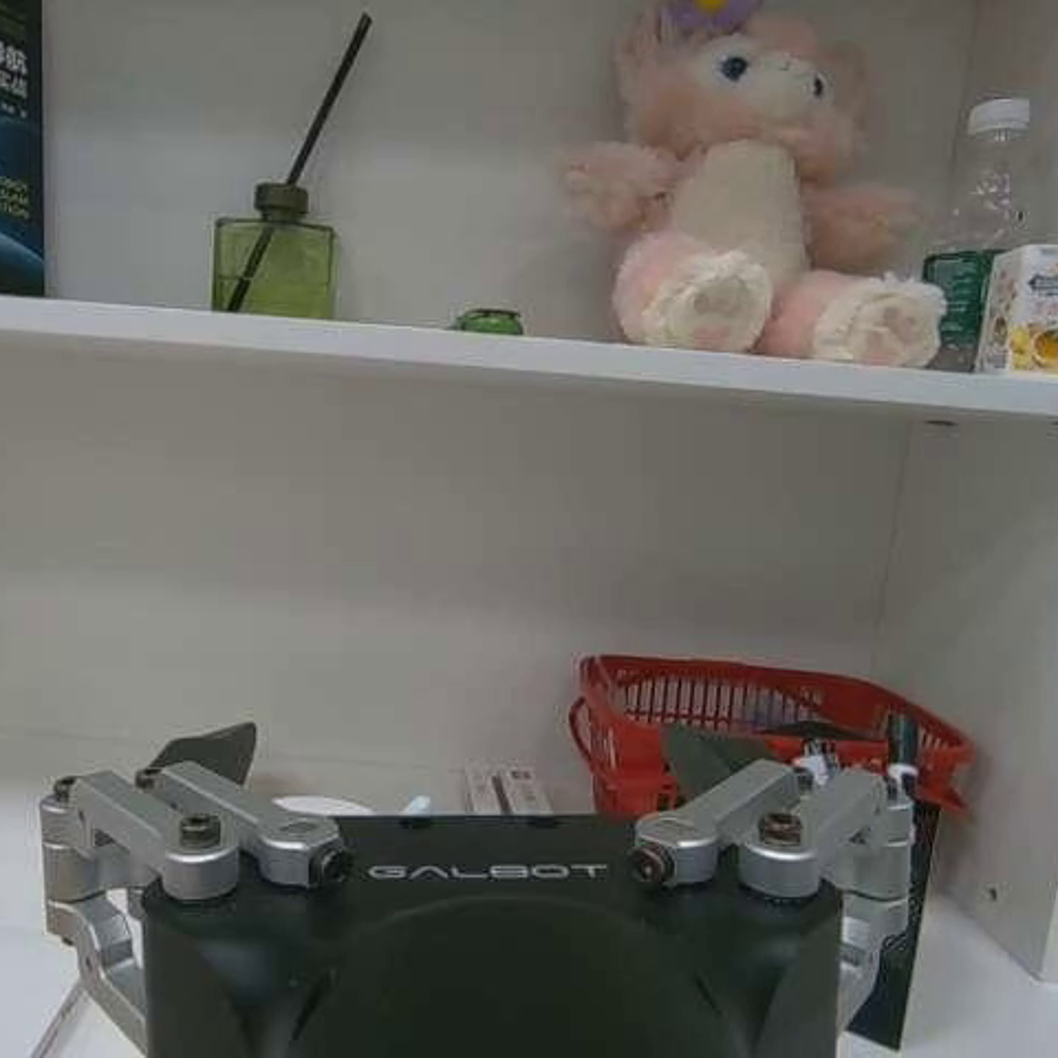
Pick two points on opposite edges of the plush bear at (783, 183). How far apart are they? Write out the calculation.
Physical size ≈ 22.7 cm
Opposite edges: (570, 165), (901, 193)
Size in the image = √((901 − 570)² + (193 − 165)²) = 332 px
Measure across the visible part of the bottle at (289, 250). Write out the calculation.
Physical size ≈ 9.1 cm
Opposite edges: (214, 247), (335, 253)
Size in the image = √((335 − 214)² + (253 − 247)²) = 121 px
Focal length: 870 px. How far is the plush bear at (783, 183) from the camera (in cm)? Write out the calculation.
Depth = focal length × physical size / size in the image = 870 × 22.7 / 332 = 59.5 cm
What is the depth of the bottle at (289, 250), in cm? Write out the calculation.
Depth = focal length × physical size / size in the image = 870 × 9.1 / 121 = 65.4 cm
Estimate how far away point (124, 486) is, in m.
0.714
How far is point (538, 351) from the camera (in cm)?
45.8
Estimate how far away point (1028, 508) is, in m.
0.549
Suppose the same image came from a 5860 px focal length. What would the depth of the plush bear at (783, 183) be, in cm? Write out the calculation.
Depth = focal length × physical size / size in the image = 5860 × 22.7 / 332 = 400.7 cm
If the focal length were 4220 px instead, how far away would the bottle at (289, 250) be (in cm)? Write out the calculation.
Depth = focal length × physical size / size in the image = 4220 × 9.1 / 121 = 317.4 cm
